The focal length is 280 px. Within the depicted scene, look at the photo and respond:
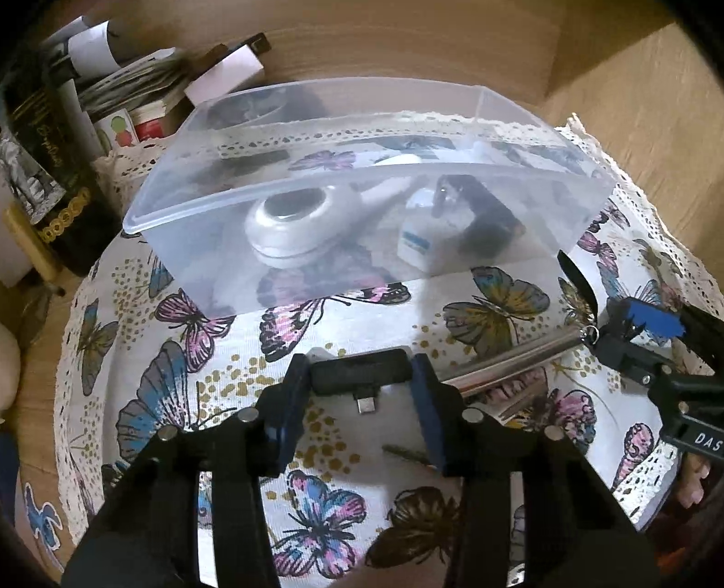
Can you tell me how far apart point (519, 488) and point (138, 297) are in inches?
9.25

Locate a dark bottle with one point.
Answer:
[55, 179]

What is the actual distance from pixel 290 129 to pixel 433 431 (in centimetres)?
25.2

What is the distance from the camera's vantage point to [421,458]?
0.102 metres

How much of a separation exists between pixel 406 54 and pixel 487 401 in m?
0.368

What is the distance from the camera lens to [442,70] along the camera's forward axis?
27.2 cm

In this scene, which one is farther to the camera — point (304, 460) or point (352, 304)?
point (352, 304)

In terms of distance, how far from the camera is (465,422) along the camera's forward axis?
72mm

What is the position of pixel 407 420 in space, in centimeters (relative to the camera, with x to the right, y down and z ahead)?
(2.0, 5.5, 11.2)

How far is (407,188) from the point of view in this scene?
96 millimetres

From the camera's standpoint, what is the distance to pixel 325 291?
0.140m

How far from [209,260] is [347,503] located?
11.2 centimetres

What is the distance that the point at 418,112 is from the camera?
238mm

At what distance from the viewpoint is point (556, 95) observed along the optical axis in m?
0.281

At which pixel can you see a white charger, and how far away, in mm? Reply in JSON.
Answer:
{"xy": [418, 238], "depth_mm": 124}

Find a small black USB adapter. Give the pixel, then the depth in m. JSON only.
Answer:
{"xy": [361, 373], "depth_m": 0.115}

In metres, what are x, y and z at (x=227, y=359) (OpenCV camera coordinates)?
(-0.064, 0.032, 0.121)

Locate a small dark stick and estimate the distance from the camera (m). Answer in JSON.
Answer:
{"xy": [407, 453], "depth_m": 0.104}

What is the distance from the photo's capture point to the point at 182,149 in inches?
4.64

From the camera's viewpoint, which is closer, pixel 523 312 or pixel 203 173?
pixel 523 312

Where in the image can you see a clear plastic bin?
[279, 279]
